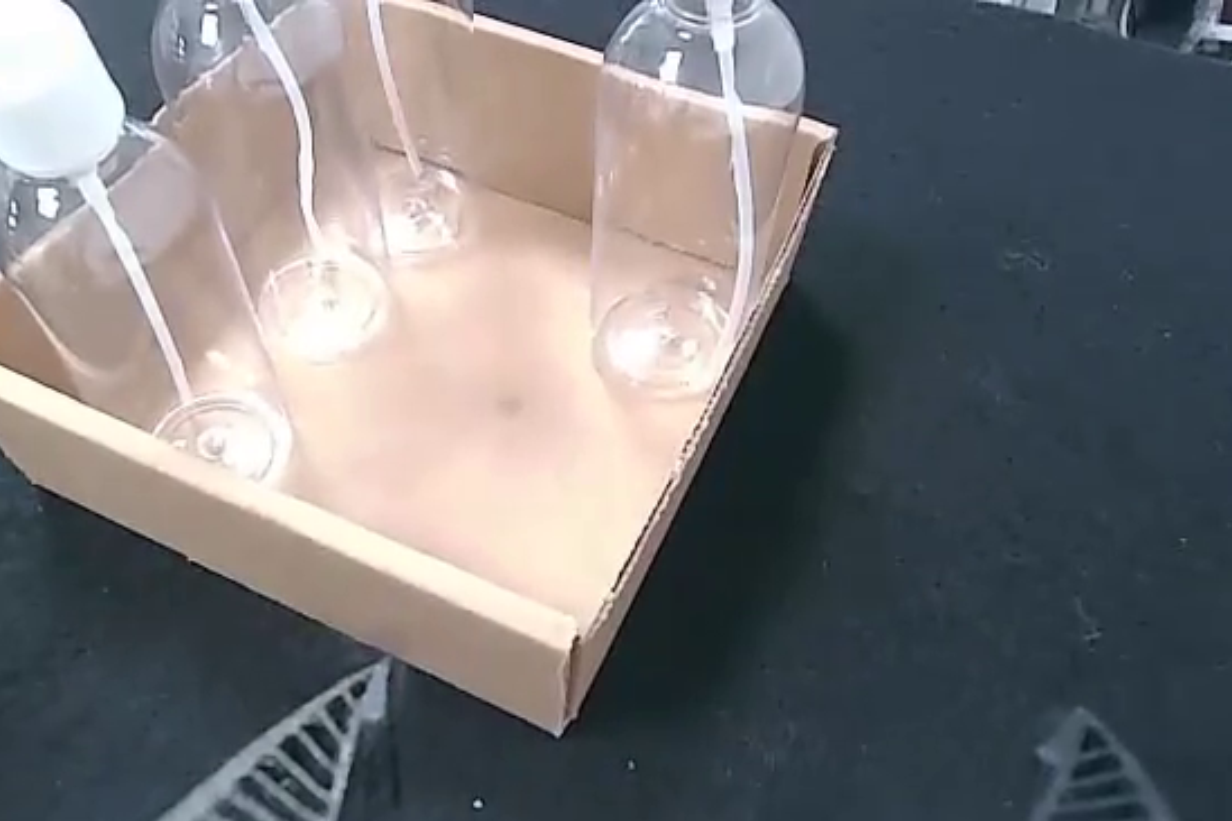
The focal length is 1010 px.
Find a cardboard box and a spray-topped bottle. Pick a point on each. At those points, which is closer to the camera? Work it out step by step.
Cardboard box: pixel (474, 517), depth ≈ 25.3 cm
Spray-topped bottle: pixel (102, 218), depth ≈ 18.1 cm
Depths: 18.1 < 25.3
Answer: spray-topped bottle
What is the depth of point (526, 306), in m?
0.285
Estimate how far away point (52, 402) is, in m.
0.209
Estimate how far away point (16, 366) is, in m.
0.236
